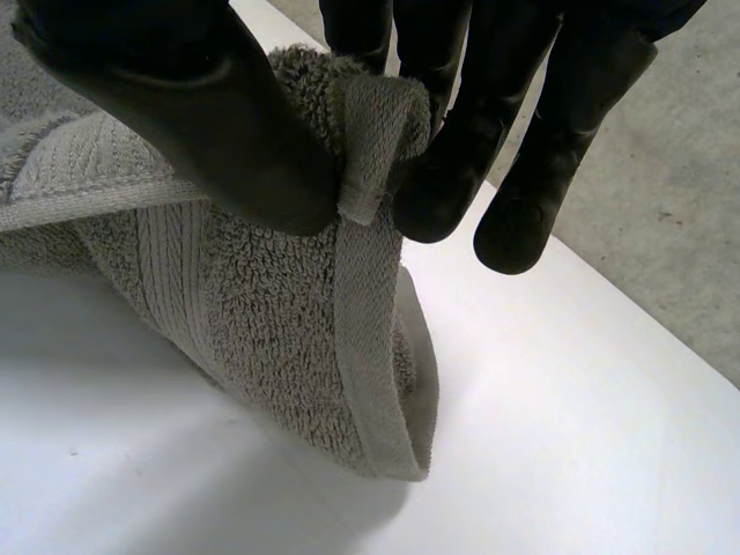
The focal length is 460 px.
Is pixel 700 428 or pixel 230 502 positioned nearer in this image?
pixel 230 502

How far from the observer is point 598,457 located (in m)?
0.33

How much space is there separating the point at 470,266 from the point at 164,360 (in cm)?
30.6

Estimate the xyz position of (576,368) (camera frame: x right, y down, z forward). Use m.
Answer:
(0.186, 0.084, 0.402)

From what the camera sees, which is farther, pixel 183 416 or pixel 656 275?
pixel 656 275

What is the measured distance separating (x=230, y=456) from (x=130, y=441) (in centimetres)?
4.1

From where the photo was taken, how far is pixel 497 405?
316 mm

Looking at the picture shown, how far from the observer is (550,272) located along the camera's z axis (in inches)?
21.08

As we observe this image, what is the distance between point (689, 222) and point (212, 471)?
0.60 meters

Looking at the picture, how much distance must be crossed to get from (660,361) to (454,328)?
1.010 feet

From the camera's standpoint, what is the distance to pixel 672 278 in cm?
57.8

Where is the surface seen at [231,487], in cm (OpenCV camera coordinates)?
(-5.6, 9.0, 19.0)

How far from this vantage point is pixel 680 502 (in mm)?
339

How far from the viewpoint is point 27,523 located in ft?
0.49

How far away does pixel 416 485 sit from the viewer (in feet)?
0.78

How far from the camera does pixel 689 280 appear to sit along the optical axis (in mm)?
569

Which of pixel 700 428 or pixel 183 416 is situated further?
pixel 700 428

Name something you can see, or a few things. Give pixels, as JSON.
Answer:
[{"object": "cloth", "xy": [276, 312]}]
